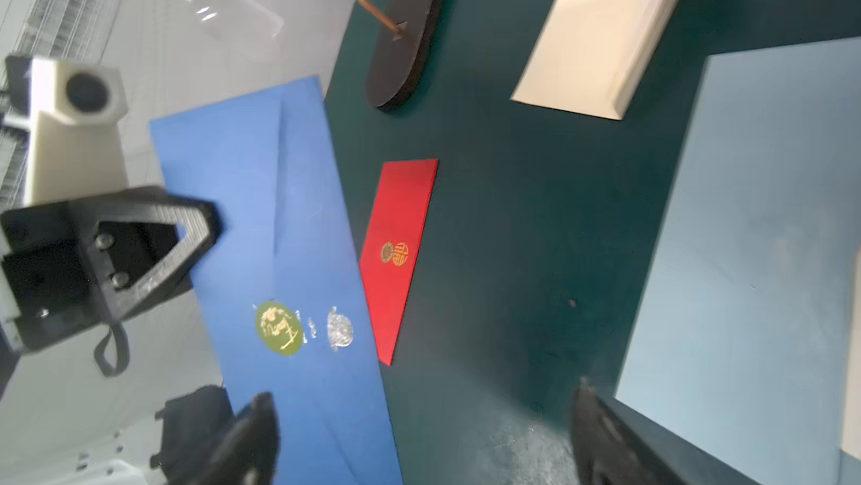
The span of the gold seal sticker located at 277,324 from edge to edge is 3 cm.
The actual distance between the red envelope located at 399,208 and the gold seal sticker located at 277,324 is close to 28 cm.
